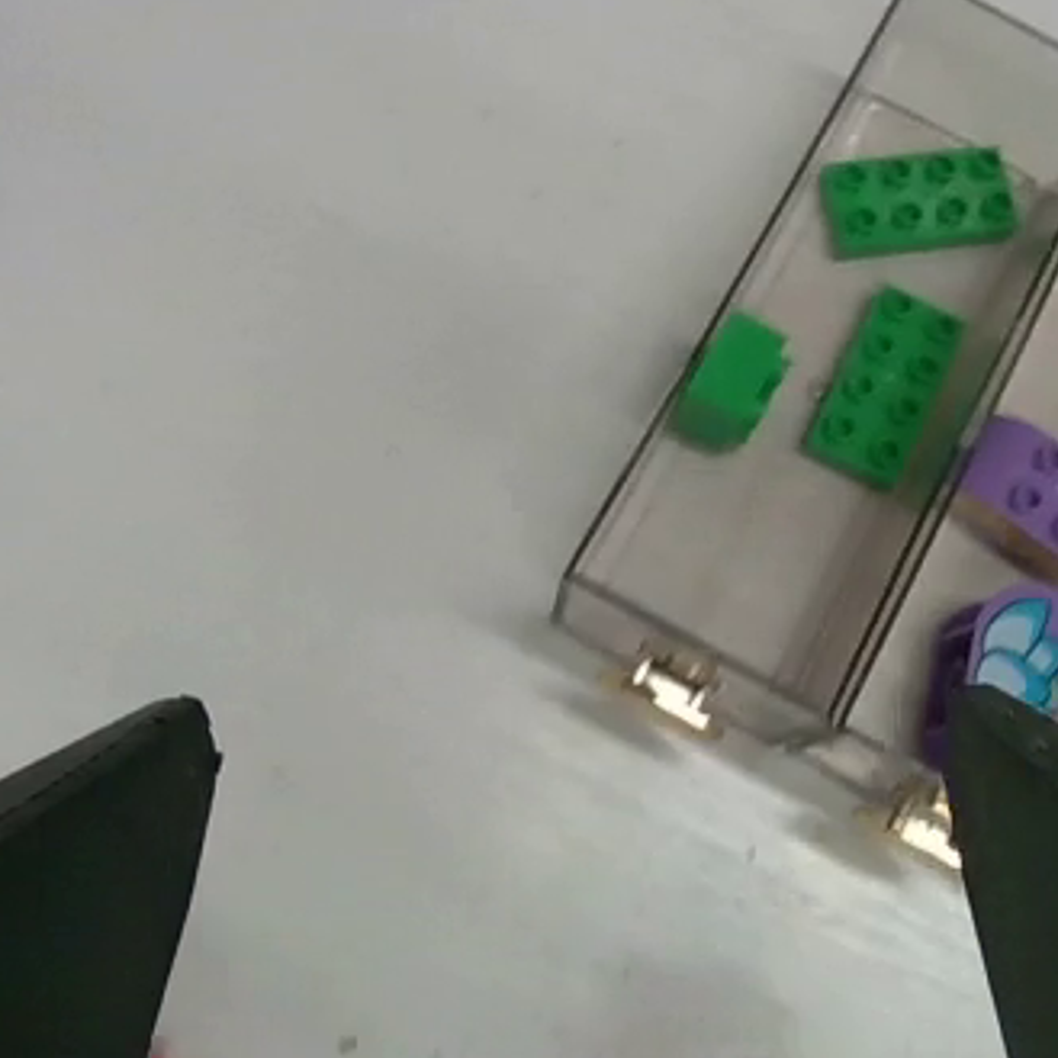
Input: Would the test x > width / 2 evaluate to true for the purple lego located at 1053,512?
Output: yes
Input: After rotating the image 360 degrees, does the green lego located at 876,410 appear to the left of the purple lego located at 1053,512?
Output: yes
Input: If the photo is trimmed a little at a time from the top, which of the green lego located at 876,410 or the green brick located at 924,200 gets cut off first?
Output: the green brick
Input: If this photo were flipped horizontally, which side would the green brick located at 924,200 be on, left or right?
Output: left
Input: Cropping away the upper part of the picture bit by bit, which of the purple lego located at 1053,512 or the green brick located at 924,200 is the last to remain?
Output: the purple lego
